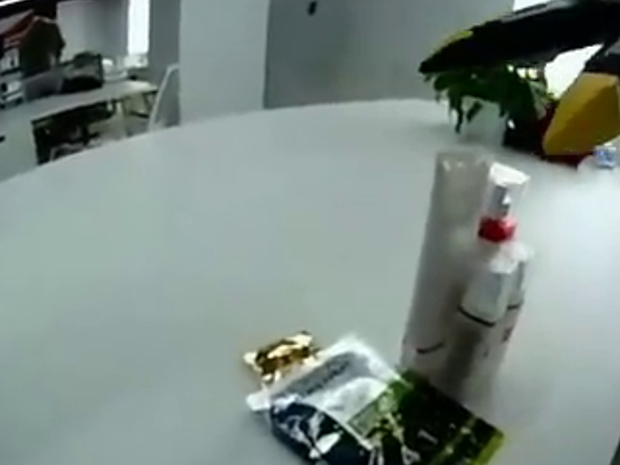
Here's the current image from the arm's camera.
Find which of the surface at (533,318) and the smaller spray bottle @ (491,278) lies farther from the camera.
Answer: the surface at (533,318)
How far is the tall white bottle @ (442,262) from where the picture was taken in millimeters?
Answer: about 258 mm
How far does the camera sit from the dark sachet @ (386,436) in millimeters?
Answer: about 256 mm
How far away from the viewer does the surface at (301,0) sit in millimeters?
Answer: about 3287 mm
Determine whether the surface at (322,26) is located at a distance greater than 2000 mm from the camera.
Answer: yes
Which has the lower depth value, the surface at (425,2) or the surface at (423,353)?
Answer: the surface at (423,353)
